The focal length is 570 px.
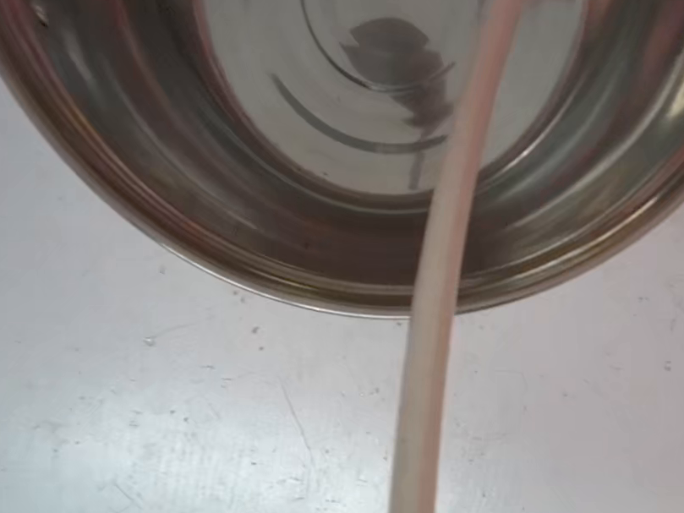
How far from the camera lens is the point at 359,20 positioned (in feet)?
0.960

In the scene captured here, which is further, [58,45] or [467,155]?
[58,45]

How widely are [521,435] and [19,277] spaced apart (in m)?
0.275

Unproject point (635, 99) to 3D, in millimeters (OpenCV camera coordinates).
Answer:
(106, -52, 201)

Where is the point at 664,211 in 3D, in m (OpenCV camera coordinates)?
(0.100, -0.013, 0.167)

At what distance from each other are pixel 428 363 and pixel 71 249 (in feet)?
0.876

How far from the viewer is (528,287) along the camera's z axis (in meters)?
0.176

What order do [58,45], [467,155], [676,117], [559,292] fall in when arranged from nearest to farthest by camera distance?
[467,155] → [676,117] → [58,45] → [559,292]

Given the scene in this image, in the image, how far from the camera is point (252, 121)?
29.6 centimetres

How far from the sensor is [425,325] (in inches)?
3.80

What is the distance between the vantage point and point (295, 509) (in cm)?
30.9

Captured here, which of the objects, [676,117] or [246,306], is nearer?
[676,117]

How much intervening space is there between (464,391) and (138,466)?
0.599 ft

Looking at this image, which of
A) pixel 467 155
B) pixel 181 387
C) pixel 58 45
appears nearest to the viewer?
pixel 467 155

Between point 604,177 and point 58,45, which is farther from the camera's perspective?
point 58,45

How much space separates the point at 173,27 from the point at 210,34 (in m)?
0.020

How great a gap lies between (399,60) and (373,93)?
0.019 meters

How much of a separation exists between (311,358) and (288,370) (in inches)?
0.54

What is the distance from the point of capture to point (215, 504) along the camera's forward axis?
0.313 meters

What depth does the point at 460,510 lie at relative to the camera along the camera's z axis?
0.984 ft

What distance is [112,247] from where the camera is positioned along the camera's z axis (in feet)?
1.023

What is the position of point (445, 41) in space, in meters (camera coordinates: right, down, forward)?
(0.053, -0.095, 0.289)

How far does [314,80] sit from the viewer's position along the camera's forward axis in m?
0.295
